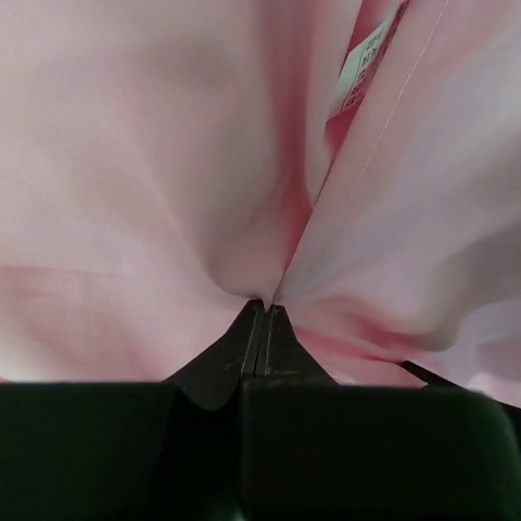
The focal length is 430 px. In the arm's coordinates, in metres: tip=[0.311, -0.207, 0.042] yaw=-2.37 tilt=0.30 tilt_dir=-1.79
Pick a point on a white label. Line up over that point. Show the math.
White label: pixel (364, 64)
Where the gripper would land: (249, 268)
Offset right in the image ≈ 0.039 m
Offset up in the image ≈ 0.073 m
Image right, in the arm's axes = (cos(yaw), sin(yaw)) = (cos(-2.37), sin(-2.37)) = (-0.717, -0.697)
Image up, in the arm's axes = (-sin(yaw), cos(yaw)) = (0.697, -0.717)
Move = offset right · image right + offset up · image up = 0.039 · (-0.717, -0.697) + 0.073 · (0.697, -0.717) = (0.023, -0.080) m
New position = tip + move = (0.311, -0.207) + (0.023, -0.080) = (0.334, -0.287) m
Length of the move = √(0.023² + (-0.080)²) = 0.083 m
Lined up to begin with (within 0.02 m)? 0.083 ≥ 0.02, so no
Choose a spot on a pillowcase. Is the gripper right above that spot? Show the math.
Pillowcase: pixel (97, 163)
Where the gripper would land: (249, 268)
Offset right in the image ≈ -0.045 m
Offset up in the image ≈ 0.049 m
Image right, in the arm's axes = (cos(yaw), sin(yaw)) = (cos(-2.37), sin(-2.37)) = (-0.717, -0.697)
Image up, in the arm's axes = (-sin(yaw), cos(yaw)) = (0.697, -0.717)
Move = offset right · image right + offset up · image up = -0.045 · (-0.717, -0.697) + 0.049 · (0.697, -0.717) = (0.066, -0.004) m
New position = tip + move = (0.311, -0.207) + (0.066, -0.004) = (0.377, -0.211) m
Length of the move = √(0.066² + (-0.004)²) = 0.066 m
Lined up (within 0.02 m)? 0.066 ≥ 0.02, so no
